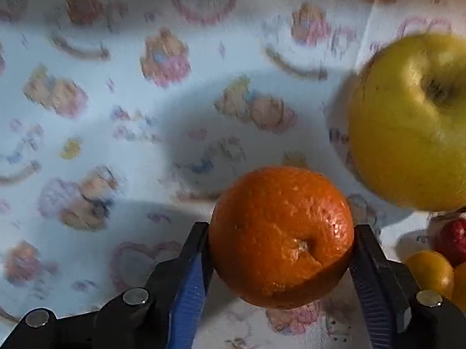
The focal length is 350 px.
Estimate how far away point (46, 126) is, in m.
0.185
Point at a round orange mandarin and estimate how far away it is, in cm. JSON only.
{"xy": [282, 235], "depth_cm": 9.7}
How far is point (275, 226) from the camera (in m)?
0.098
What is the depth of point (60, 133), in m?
0.184
